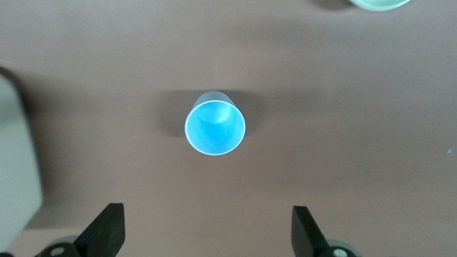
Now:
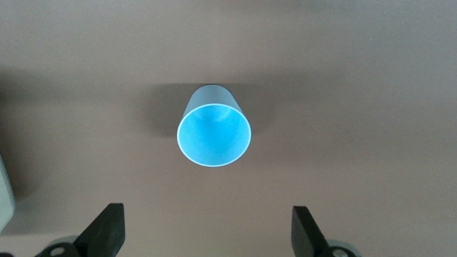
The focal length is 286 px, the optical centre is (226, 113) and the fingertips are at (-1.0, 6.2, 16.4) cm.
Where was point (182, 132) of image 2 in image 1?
[189, 126]
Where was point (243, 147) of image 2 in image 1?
[239, 138]
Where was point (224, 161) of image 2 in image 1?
[224, 151]
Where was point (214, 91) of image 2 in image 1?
[215, 94]
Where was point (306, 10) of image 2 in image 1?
[289, 30]
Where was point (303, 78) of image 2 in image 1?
[289, 87]
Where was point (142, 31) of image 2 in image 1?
[157, 47]
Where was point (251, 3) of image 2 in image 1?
[245, 25]
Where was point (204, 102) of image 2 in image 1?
[207, 99]
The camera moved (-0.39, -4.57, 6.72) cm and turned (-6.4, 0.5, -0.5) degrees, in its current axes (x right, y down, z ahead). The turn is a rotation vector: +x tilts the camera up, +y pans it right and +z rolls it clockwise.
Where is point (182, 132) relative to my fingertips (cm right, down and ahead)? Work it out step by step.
Match in image 1: (189, 126)
Lens distortion: small
With the camera's turn undone = (189, 126) rotated by (6.4, -0.5, 0.5) degrees = (186, 94)
Disparity in y = 94 - 132 = -38 px
Pixels from centre = 94 - 113 = -19 px
Depth = (focal length · move down - pixels from centre · move ahead) / disparity = (286 · (-4.57) - (-19) · 6.72) / (-38) = (-1307.02 - (-127.68)) / (-38) = -1179.34 / (-38) = 31.0 cm
Right of the camera = (x - centre x) · depth / focal length = (182 - 226) · 31.0 / 286 = -4.8 cm
Down from the camera = (y - centre y) · depth / focal length = (132 - 113) · 31.0 / 286 = 2.1 cm
From the fingertips = (right, down, depth) - fingertips = (-4.8, 2.1, 31.0) - (-1.0, 6.2, 16.4) = (-3.8, -4.1, 14.6) cm
Between the fingers? no
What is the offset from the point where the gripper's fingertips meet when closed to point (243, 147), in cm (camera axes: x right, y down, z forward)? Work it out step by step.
Match in image 1: (239, 138)
Lens distortion: small
With the camera's turn undone = (239, 138) rotated by (6.4, -0.5, 0.5) degrees = (236, 106)
Disparity in y = 106 - 147 = -41 px
Pixels from centre = 106 - 113 = -7 px
Depth = (focal length · move down - pixels from centre · move ahead) / disparity = (286 · (-4.57) - (-7) · 6.72) / (-41) = (-1307.02 - (-47.04)) / (-41) = -1259.98 / (-41) = 30.7 cm
Right of the camera = (x - centre x) · depth / focal length = (243 - 226) · 30.7 / 286 = 1.8 cm
Down from the camera = (y - centre y) · depth / focal length = (147 - 113) · 30.7 / 286 = 3.6 cm
From the fingertips = (right, down, depth) - fingertips = (1.8, 3.6, 30.7) - (-1.0, 6.2, 16.4) = (2.8, -2.6, 14.3) cm
Between the fingers? no
